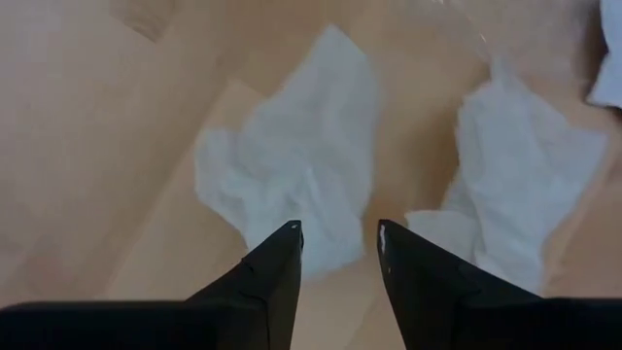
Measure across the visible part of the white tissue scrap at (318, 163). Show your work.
Physical size ≈ 9.5 cm
Opposite edges: (240, 230), (379, 112)
Apparent size = √((379 − 240)² + (230 − 112)²) = 182 px
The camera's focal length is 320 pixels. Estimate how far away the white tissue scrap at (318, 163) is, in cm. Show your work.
Depth = focal length × physical size ÷ apparent size = 320 × 9.5 ÷ 182 = 16.7 cm
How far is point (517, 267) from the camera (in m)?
0.167
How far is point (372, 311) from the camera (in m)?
0.167
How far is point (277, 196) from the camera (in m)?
0.162
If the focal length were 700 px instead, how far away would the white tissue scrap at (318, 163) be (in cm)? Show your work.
Depth = focal length × physical size ÷ apparent size = 700 × 9.5 ÷ 182 = 36.5 cm
